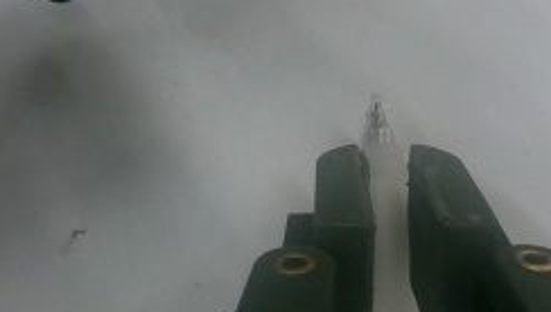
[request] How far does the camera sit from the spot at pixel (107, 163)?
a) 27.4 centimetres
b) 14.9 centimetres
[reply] b
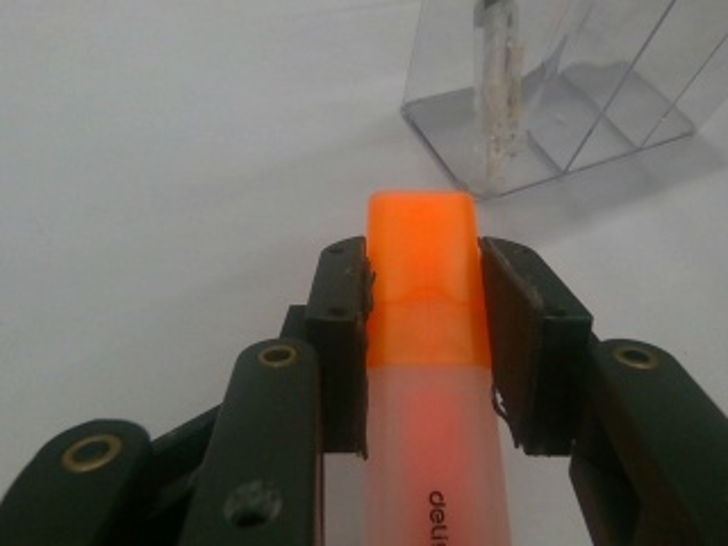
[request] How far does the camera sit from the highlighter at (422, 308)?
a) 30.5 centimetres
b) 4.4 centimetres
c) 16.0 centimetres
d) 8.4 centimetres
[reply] d
